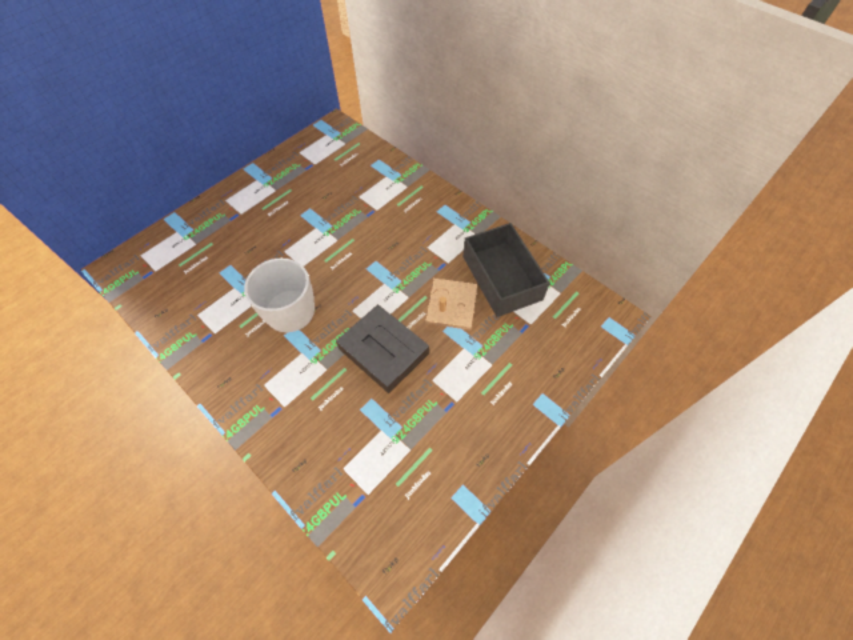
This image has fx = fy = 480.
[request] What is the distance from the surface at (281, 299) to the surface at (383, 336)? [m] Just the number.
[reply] 0.234
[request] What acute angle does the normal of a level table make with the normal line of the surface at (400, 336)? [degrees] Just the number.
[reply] 6
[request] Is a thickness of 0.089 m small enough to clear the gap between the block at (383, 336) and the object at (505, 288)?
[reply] Yep
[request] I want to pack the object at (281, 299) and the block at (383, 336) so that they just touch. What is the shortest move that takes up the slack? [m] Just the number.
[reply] 0.080
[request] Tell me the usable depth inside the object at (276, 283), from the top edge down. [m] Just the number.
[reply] 0.090
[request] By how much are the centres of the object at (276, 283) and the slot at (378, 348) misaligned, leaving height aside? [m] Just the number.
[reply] 0.210
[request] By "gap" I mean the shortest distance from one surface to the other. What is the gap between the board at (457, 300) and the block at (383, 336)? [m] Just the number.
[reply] 0.043
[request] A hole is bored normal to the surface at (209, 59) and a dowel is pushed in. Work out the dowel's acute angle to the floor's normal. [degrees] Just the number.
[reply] 90
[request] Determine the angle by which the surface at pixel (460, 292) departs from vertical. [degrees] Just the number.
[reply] 90
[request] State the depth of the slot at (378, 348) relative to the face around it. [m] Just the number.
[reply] 0.009
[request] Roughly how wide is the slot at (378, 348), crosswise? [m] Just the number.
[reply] 0.020
